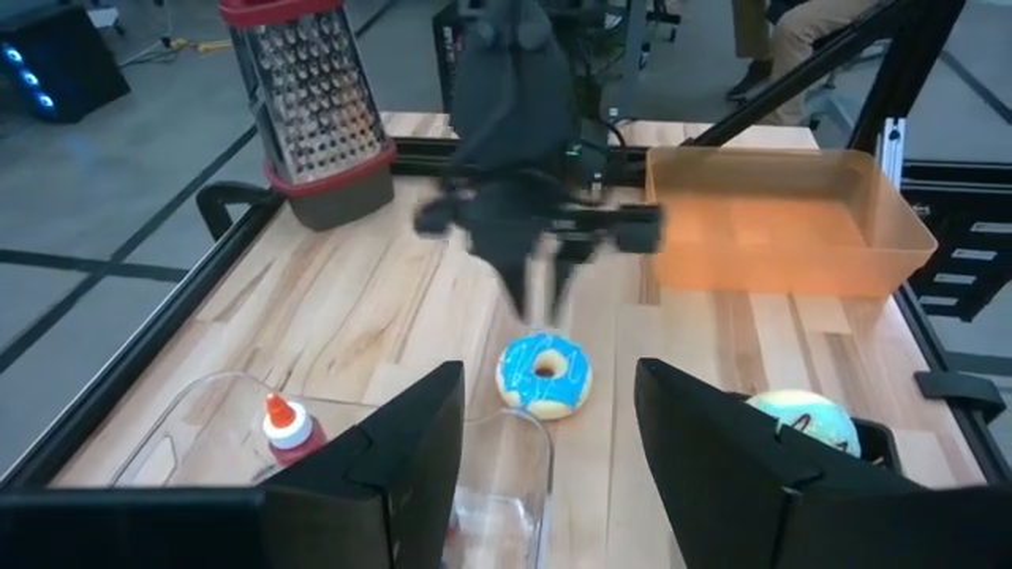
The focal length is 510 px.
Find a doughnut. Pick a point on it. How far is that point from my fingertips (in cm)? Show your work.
Where the fingertips would meet: pixel (557, 379), depth ≈ 11.0 cm
Doughnut: pixel (543, 370), depth ≈ 46.1 cm
Ahead = object depth - fingertip depth = 46.1 - 11.0 = 35.1 cm
Right of the fingertips ≈ 2.0 cm
Down from the fingertips ≈ 5.4 cm
Total distance = √(ahead² + right² + down²) = √(35.1² + 2.0² + 5.4²) = 35.6 cm
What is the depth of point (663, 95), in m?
2.72
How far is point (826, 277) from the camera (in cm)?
51.0
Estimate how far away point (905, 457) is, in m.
0.40
